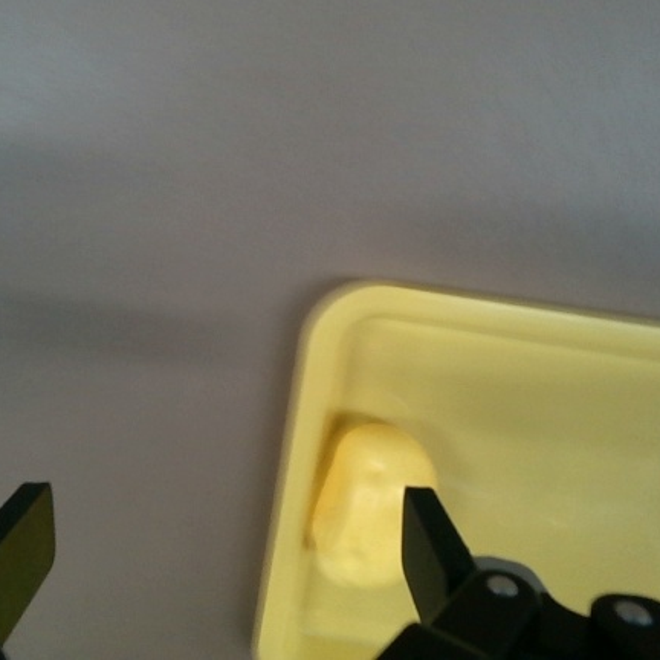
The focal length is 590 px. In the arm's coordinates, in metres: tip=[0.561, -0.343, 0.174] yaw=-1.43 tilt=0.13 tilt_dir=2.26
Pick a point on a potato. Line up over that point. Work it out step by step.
Potato: at (372, 500)
Where the gripper would land: (282, 363)
Offset right in the image ~ 0.047 m
Offset up in the image ~ -0.059 m
Image right, in the arm's axes = (cos(yaw), sin(yaw)) = (cos(-1.43), sin(-1.43)) = (0.140, -0.990)
Image up, in the arm's axes = (-sin(yaw), cos(yaw)) = (0.990, 0.140)
Move = offset right * image right + offset up * image up = 0.047 * (0.140, -0.990) + (-0.059) * (0.990, 0.140) = (-0.052, -0.055) m
New position = tip + move = (0.561, -0.343) + (-0.052, -0.055) = (0.509, -0.398) m
Length of the move = sqrt((-0.052)**2 + (-0.055)**2) = 0.076 m
Lined up to begin with (within 0.02 m)? 0.076 >= 0.02, so no
